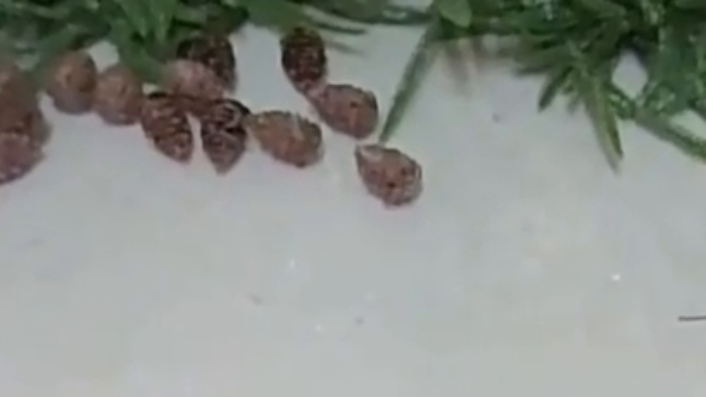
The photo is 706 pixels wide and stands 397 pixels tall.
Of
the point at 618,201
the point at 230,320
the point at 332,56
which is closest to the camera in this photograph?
the point at 230,320

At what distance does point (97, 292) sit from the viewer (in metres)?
0.47

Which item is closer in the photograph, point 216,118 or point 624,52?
point 216,118

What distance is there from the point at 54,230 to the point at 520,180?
0.21 metres

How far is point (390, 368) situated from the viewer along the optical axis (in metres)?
0.45

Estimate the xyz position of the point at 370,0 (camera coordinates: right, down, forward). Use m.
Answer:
(0.010, -0.106, 0.603)

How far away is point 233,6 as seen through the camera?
568 millimetres

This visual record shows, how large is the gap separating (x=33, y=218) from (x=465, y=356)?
0.20 metres

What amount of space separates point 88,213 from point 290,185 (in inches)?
3.62

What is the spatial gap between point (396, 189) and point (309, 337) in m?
0.08

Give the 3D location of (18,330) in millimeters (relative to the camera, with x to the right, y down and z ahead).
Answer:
(-137, 54, 453)

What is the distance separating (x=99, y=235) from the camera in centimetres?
49.3

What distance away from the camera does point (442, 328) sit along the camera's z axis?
46.7 cm

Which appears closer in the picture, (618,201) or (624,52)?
(618,201)

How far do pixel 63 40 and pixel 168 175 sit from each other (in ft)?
0.35

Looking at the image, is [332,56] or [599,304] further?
[332,56]

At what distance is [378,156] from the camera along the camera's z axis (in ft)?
1.68

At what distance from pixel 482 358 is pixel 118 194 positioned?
0.18 metres

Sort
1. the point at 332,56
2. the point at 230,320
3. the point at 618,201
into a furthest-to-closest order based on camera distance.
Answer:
the point at 332,56
the point at 618,201
the point at 230,320

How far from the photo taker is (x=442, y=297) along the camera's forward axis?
1.571 feet

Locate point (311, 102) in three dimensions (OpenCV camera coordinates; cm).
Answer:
(-2.0, -4.6, 54.2)

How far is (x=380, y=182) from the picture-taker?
0.50m

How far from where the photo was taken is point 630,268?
48.9 cm
